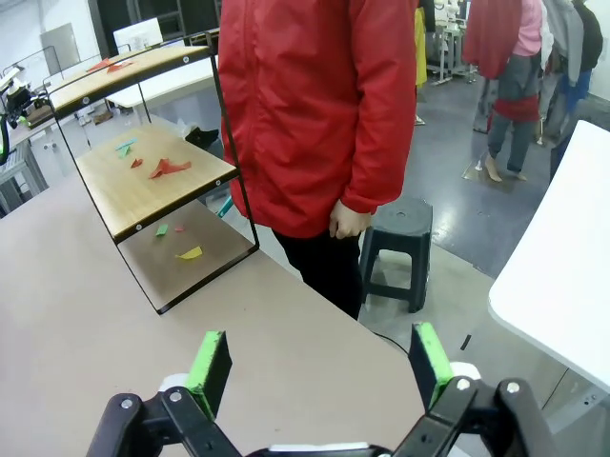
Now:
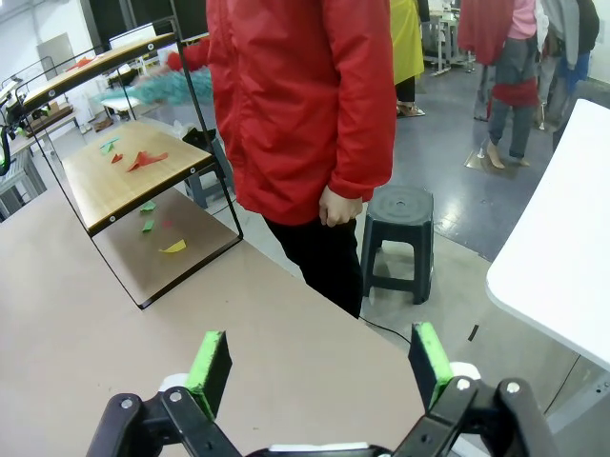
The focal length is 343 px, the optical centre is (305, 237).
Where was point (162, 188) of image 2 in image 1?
[188, 199]
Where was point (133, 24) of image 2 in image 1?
[138, 17]
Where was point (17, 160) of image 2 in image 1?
[18, 150]
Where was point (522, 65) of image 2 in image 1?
[525, 81]
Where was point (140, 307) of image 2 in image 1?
[158, 312]
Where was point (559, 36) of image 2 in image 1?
[563, 53]
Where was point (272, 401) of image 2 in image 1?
[293, 406]
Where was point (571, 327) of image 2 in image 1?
[564, 344]
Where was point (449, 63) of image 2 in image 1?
[451, 73]
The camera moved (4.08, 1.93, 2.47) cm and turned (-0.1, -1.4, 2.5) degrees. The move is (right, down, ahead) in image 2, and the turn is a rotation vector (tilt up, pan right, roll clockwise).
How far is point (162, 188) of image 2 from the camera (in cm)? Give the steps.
In image 1: (188, 199)
Lens distortion: too large to triangulate
Estimated depth ≈ 43.5 cm
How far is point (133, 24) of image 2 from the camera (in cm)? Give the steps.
In image 1: (138, 17)
Lens distortion: too large to triangulate
Estimated depth ≈ 493.8 cm
